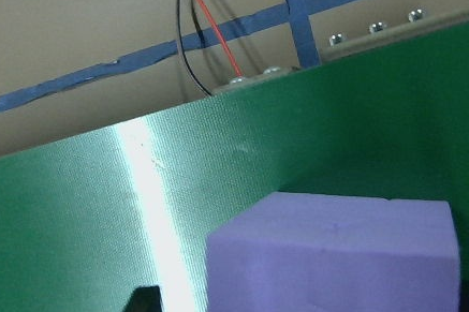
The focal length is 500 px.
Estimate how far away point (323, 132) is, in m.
0.174
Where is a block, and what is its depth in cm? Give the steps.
Pixel: (334, 290)
Opposite edges: (207, 283), (460, 283)
Apparent size = 460 - 207 = 253 px
True size ~ 6.3 cm
Depth = focal length * true size / apparent size = 500 * 6.3 / 253 = 12.5 cm
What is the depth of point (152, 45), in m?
0.274
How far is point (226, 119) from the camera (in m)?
0.184
